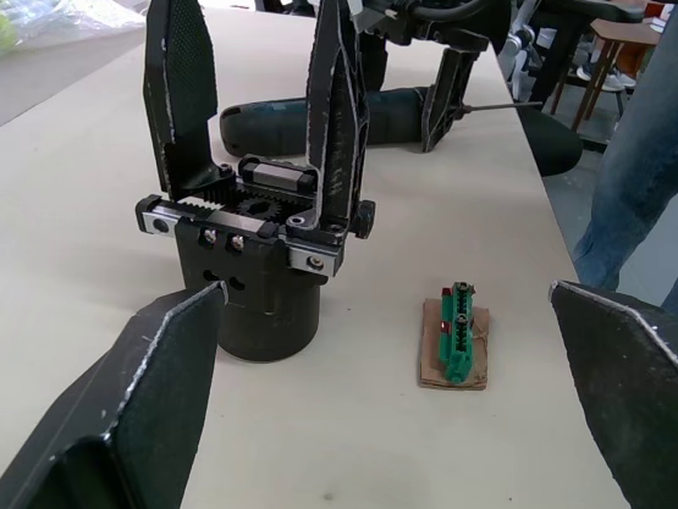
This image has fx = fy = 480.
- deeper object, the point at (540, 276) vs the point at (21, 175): the point at (21, 175)
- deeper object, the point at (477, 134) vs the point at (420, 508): the point at (477, 134)
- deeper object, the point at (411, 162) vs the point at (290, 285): the point at (411, 162)
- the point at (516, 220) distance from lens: 29 cm
